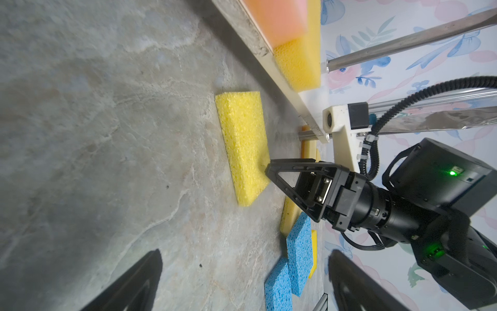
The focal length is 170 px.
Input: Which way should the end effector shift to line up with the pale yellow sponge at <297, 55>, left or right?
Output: Right.
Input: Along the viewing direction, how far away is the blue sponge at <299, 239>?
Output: 0.293 m.
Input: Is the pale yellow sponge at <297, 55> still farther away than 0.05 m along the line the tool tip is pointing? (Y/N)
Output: Y.
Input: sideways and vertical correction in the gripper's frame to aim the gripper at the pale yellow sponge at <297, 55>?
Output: Right by 0.049 m / up by 0.096 m.
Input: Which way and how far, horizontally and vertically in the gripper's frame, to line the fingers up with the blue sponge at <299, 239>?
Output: Right by 0.095 m / down by 0.155 m.
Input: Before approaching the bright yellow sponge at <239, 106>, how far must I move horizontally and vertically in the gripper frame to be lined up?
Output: Left by 0.003 m / up by 0.051 m.
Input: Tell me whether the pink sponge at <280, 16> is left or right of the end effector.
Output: Right.
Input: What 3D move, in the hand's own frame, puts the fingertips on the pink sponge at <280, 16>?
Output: Right by 0.028 m / up by 0.117 m / forward by 0.092 m.
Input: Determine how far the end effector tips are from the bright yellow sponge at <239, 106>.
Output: 0.145 m.
